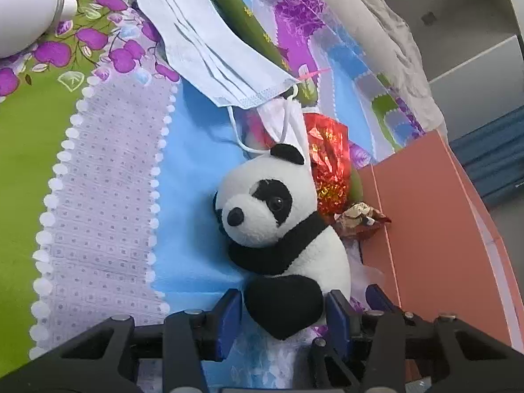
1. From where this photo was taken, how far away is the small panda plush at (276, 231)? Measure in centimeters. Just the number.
17.0
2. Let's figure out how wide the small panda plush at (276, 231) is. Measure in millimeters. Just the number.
56
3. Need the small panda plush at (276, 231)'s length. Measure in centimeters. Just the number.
9.2
